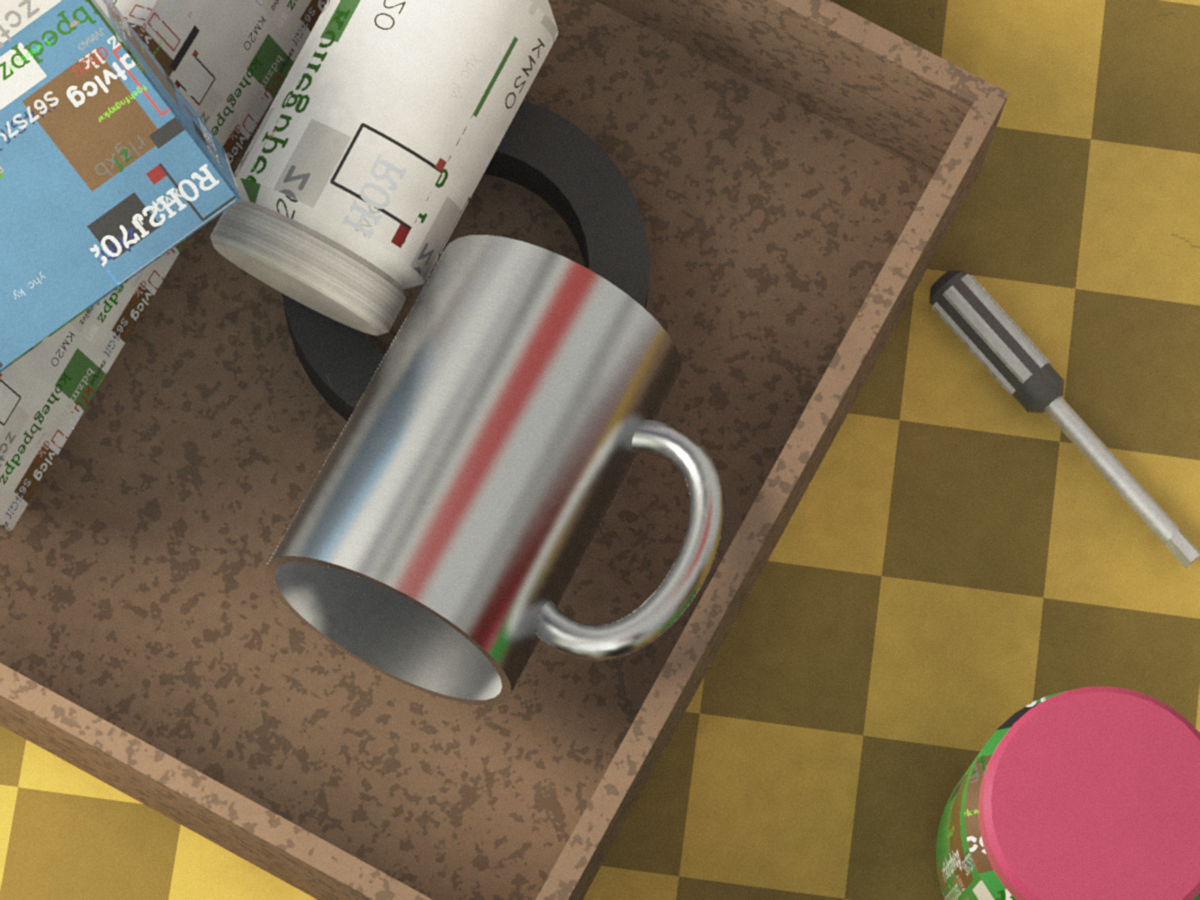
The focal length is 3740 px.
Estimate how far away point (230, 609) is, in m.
1.137
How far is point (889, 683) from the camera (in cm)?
114.0
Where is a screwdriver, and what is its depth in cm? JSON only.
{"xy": [1042, 392], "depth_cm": 114.9}
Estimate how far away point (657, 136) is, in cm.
118.0
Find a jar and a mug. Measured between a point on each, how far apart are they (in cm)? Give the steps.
Jar: at (379, 148), depth: about 108.0 cm
Mug: at (493, 477), depth: about 103.8 cm
Gap in the image plane: about 10.1 cm
Depth gap = 108.0 - 103.8 = 4.2 cm
Straight-line distance = sqrt(gap in the image plane^2 + depth gap^2) = sqrt(10.1^2 + 4.2^2) = 10.9 cm
